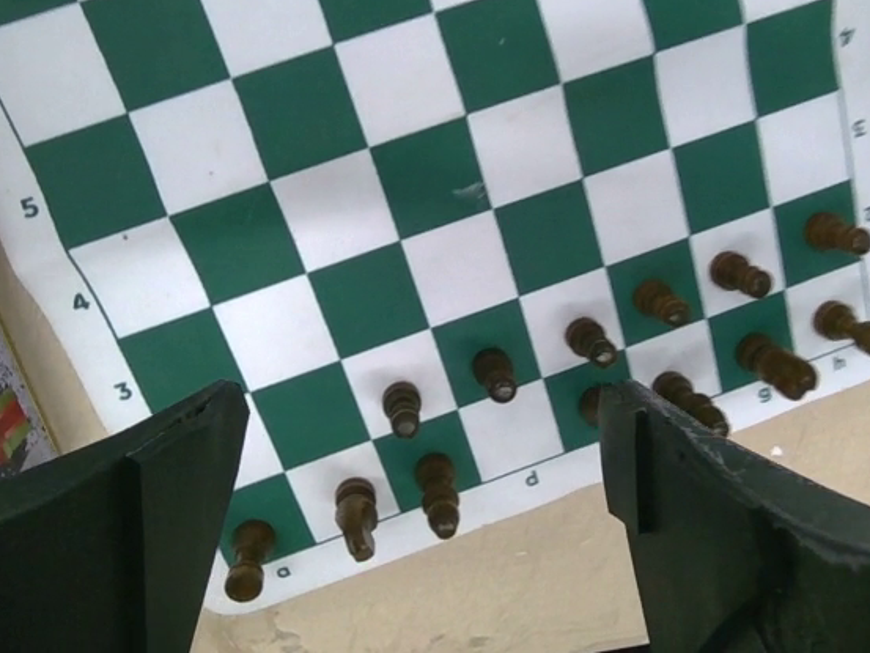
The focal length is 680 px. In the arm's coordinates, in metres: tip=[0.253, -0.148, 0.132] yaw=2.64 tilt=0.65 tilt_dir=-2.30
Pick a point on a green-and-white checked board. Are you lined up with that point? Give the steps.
Green-and-white checked board: pixel (351, 126)
Spot straight below the gripper: (394, 287)
Offset right in the picture ≈ -0.015 m
Offset up in the picture ≈ 0.060 m
Picture right, in the arm's axes = (cos(yaw), sin(yaw)) = (cos(2.64), sin(2.64)) = (-0.877, 0.481)
Picture up, in the arm's axes = (-sin(yaw), cos(yaw)) = (-0.481, -0.877)
Move = offset right * picture right + offset up * picture up = -0.015 * (-0.877, 0.481) + 0.060 * (-0.481, -0.877) = (-0.016, -0.060) m
Target = tip + move = (0.253, -0.148) + (-0.016, -0.060) = (0.237, -0.208) m
Distance to move = sqrt((-0.016)^2 + (-0.060)^2) = 0.062 m
Lined up (within 0.02 m)? 0.062 >= 0.02, so no
